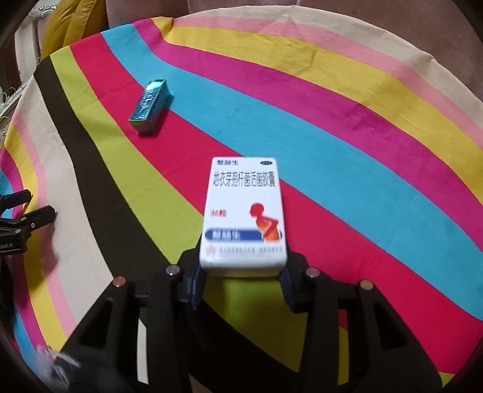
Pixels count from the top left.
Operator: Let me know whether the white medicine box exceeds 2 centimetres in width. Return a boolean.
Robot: true
